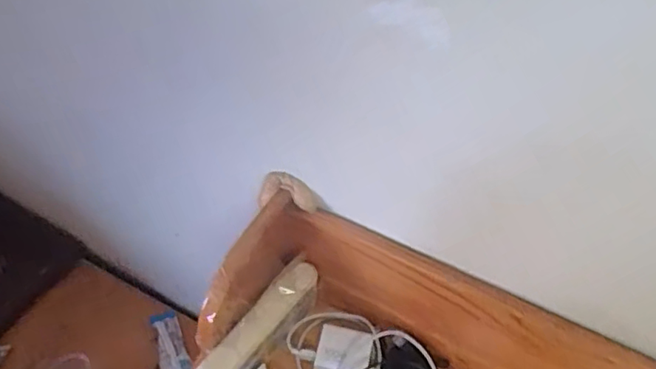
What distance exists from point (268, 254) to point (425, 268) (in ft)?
0.510

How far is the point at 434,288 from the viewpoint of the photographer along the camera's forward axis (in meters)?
0.532

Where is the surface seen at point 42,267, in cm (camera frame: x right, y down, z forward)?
(-53.8, 15.8, 110.1)

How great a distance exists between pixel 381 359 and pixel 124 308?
61.3 centimetres

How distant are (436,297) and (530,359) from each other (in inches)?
4.73

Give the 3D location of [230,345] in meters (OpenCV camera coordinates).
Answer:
(-0.093, 0.156, 0.554)

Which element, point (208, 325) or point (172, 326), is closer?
point (208, 325)

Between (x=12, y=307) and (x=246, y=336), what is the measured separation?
2.445 ft

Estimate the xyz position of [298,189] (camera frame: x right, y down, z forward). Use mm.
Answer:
(-28, 5, 556)

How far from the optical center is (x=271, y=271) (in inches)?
22.66

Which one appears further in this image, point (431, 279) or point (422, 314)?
point (422, 314)

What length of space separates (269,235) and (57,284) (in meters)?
0.713

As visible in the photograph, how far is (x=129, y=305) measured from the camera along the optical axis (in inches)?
41.04

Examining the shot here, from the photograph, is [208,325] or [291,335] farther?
[291,335]

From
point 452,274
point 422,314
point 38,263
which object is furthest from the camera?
point 38,263

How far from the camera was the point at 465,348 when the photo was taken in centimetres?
58.2

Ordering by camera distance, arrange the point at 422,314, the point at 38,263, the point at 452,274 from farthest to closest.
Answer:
the point at 38,263 → the point at 422,314 → the point at 452,274

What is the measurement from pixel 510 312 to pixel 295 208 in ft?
0.732

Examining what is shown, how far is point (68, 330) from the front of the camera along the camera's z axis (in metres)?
1.013

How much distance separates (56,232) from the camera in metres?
1.086

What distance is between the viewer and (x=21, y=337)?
1006 millimetres

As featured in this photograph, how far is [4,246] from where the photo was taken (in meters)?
1.077

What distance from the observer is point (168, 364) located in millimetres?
968
